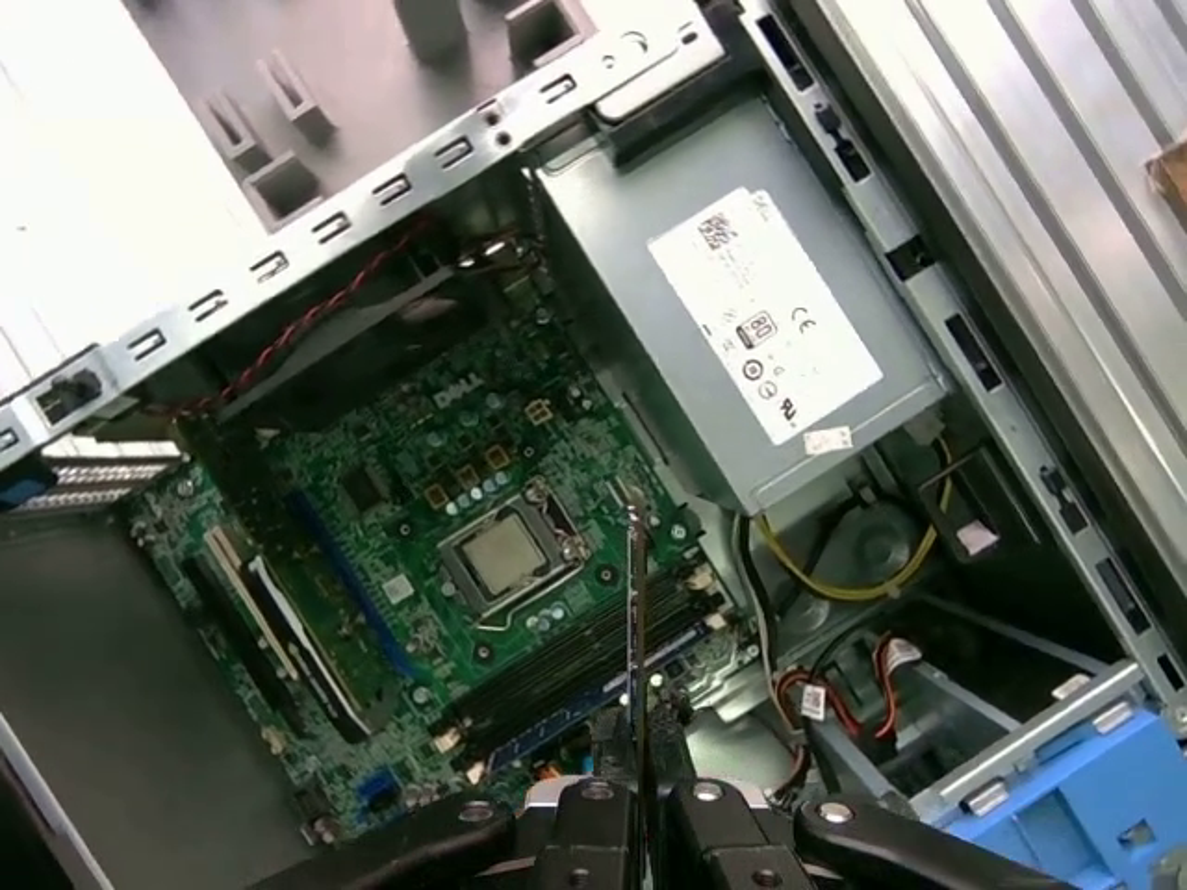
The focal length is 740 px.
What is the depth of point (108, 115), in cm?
38.9
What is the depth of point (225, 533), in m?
0.363
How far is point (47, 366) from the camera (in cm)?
38.7
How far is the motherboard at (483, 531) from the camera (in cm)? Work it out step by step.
Actual size ≈ 24.2 cm
Endpoints: (230, 679), (637, 442)
Size in pixels = √((637 − 230)² + (679 − 442)²) = 471 px
Depth = focal length × actual size / size in pixels = 740 × 24.2 / 471 = 38.0 cm
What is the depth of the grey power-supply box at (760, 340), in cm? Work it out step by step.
Actual size ≈ 11.6 cm
Endpoints: (654, 158), (833, 466)
Size in pixels = √((833 − 654)² + (466 − 158)²) = 356 px
Depth = focal length × actual size / size in pixels = 740 × 11.6 / 356 = 24.1 cm
